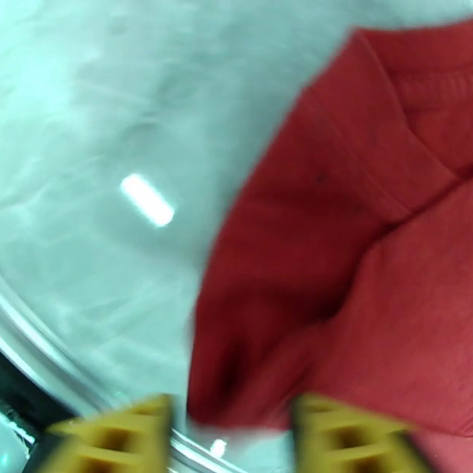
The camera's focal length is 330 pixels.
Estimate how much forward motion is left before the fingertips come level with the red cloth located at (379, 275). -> 2.7 cm.
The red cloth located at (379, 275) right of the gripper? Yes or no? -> Yes.
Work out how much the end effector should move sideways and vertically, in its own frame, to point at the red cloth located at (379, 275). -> Right: 4.6 cm; up: 2.9 cm.
